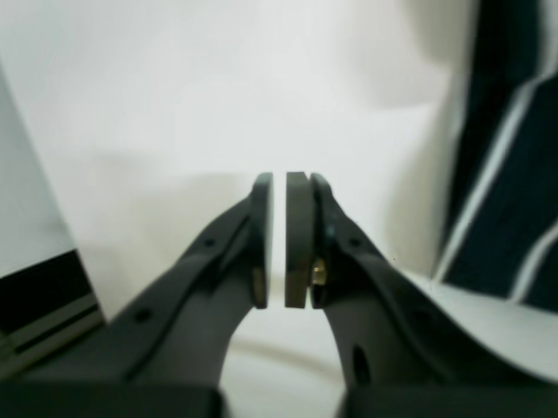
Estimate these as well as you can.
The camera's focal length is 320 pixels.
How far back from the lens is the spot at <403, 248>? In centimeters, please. 14.3 cm.
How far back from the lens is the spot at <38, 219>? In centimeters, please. 42.5 cm.
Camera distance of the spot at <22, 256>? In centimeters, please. 43.8 cm.
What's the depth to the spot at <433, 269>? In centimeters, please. 13.9 cm.
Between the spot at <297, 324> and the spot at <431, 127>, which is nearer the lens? The spot at <431, 127>.
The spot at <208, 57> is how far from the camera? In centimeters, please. 17.2 cm.
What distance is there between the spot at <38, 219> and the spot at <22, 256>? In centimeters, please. 6.2 cm.
